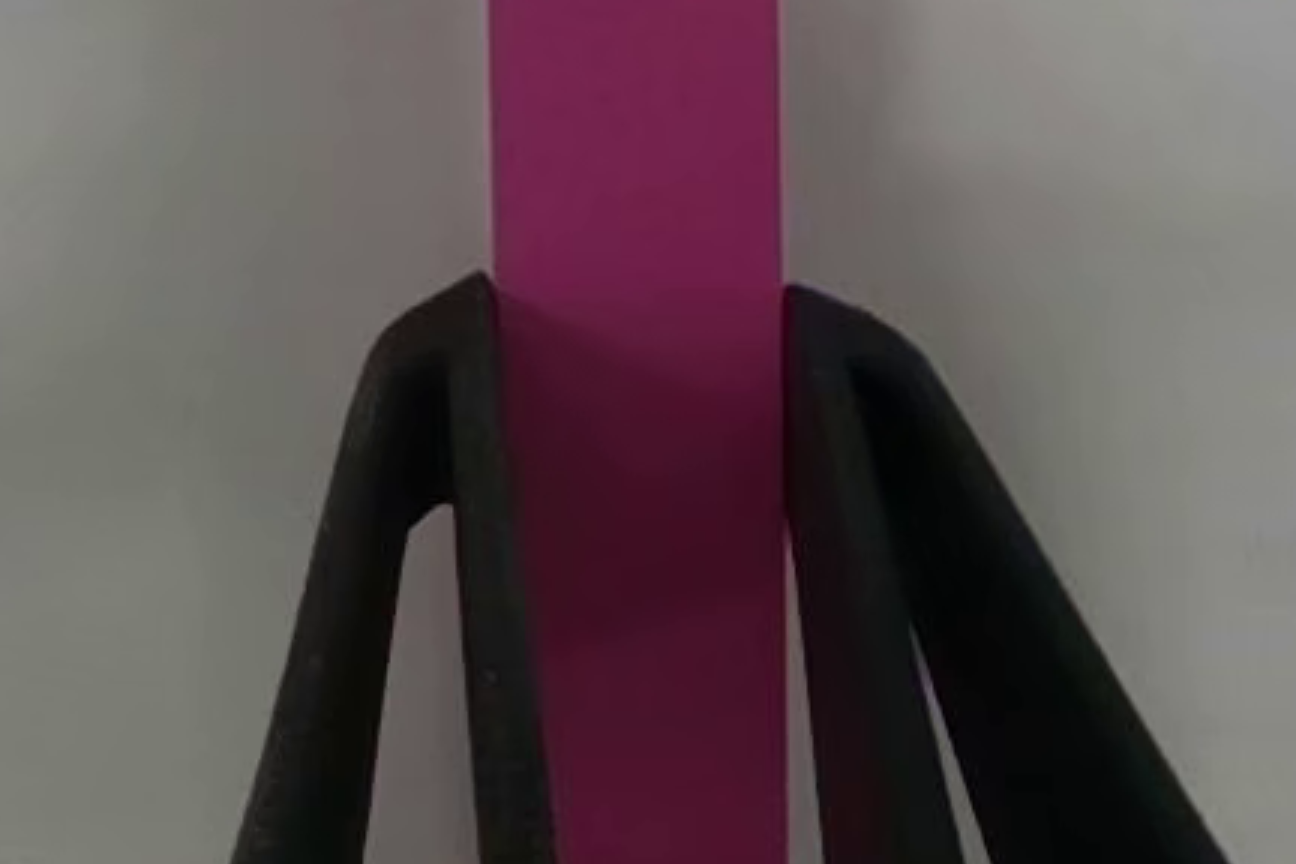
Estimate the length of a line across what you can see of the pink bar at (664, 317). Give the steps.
Physical size ≈ 1.7 cm
Edges: (504, 321), (779, 315)
Apparent size = √((779 - 504)² + (321 - 315)²) = 275 px
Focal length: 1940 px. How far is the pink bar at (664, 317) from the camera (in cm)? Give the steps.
Depth = focal length × physical size / apparent size = 1940 × 1.7 / 275 = 12.0 cm
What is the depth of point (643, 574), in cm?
12.1
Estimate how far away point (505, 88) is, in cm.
11.7
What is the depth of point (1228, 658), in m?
0.15
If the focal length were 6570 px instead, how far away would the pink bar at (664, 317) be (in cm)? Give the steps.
Depth = focal length × physical size / apparent size = 6570 × 1.7 / 275 = 40.6 cm
